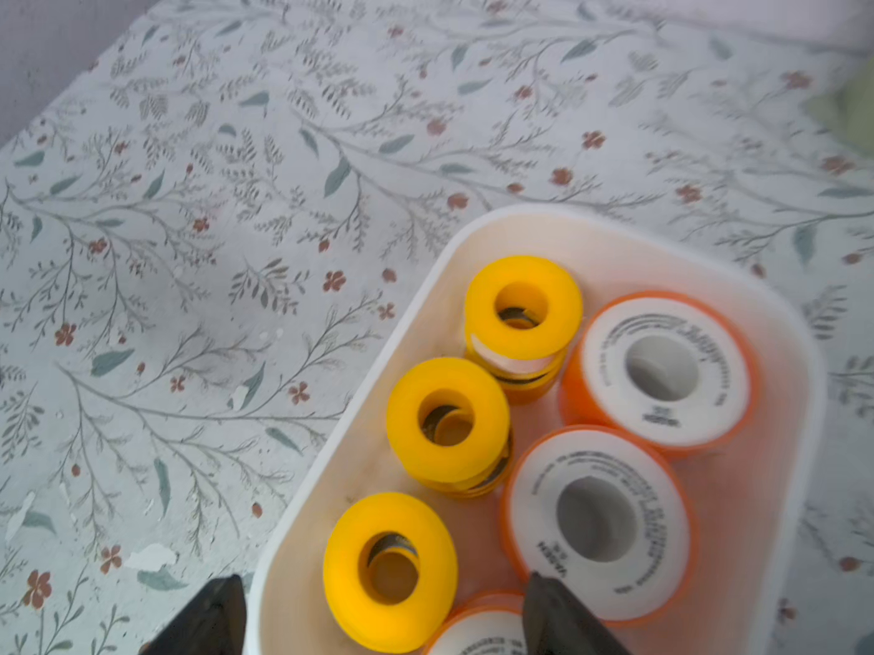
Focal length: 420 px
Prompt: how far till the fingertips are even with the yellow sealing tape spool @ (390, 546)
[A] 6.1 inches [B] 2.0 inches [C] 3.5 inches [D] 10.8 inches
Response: C

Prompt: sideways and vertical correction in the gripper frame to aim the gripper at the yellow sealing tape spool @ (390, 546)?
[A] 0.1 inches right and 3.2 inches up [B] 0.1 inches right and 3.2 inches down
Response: B

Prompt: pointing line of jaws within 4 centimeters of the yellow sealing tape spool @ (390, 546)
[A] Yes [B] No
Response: B

